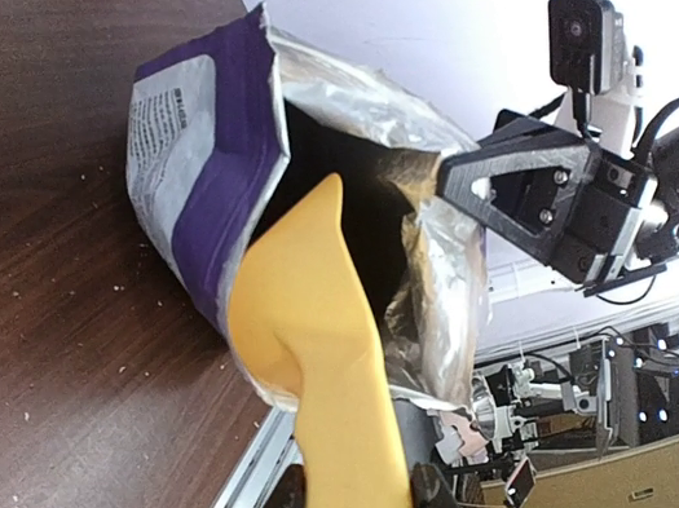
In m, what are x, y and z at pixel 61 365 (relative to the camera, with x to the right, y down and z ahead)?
(-0.182, 0.072, 0.240)

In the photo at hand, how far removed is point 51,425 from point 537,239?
0.300m

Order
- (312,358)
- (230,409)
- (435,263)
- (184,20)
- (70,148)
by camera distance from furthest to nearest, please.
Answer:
(184,20) → (230,409) → (70,148) → (435,263) → (312,358)

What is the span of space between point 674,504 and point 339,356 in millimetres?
3034

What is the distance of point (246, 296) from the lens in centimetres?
12.9

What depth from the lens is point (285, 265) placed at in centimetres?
12.7

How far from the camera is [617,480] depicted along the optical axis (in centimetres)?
219.1

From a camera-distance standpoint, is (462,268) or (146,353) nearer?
(462,268)

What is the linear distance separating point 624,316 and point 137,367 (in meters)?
0.808

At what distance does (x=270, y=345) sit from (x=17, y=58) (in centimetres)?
31.9

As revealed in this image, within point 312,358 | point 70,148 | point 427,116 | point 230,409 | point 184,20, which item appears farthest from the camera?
point 184,20

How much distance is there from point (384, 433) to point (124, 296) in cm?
28.1

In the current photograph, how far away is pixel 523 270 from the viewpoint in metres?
0.523

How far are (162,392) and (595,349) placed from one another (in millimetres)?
761

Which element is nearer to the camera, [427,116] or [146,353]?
[427,116]

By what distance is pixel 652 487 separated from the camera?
6.530 feet

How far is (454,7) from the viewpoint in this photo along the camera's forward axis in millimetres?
612

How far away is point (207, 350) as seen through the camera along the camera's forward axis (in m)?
0.371

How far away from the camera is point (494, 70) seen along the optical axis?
63.3 centimetres

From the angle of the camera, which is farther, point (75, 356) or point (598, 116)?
point (75, 356)

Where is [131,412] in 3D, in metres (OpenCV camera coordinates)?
(-0.151, 0.114, 0.276)

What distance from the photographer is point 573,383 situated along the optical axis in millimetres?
794

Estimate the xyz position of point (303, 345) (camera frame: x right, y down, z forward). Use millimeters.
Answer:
(-9, 24, 110)
